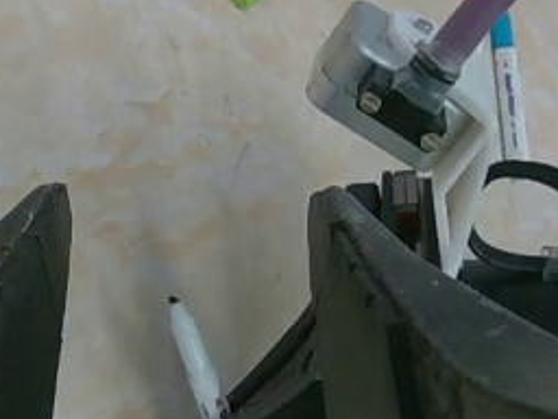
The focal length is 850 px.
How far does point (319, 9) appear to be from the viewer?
46.0 cm

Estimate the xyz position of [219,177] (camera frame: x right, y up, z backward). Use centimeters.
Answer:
(-2.7, 1.4, -37.7)

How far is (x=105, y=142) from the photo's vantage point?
340mm

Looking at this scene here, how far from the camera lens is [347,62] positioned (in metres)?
0.221

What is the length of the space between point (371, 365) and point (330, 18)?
0.384 metres

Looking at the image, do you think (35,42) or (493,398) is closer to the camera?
(493,398)

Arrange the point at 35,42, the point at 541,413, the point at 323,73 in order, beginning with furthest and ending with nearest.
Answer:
the point at 35,42 > the point at 323,73 > the point at 541,413

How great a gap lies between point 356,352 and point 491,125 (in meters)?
0.128

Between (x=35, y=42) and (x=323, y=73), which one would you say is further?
(x=35, y=42)

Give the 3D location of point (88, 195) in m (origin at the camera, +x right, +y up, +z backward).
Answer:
(-0.074, 0.006, -0.328)

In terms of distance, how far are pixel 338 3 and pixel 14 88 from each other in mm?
218

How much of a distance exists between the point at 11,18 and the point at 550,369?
0.962 ft

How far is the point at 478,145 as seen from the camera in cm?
22.5

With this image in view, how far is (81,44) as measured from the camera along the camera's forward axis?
34.5 centimetres

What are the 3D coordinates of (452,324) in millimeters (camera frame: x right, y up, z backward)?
(17, -11, -91)

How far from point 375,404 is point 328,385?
35 millimetres

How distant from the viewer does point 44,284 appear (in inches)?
4.82

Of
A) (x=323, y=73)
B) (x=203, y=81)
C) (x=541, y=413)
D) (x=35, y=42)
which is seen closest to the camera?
(x=541, y=413)

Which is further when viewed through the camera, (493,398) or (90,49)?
(90,49)

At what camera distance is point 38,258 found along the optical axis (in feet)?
0.378

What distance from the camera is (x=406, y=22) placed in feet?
0.767

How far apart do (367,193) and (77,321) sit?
0.116m

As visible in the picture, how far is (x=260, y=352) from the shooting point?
0.366 metres
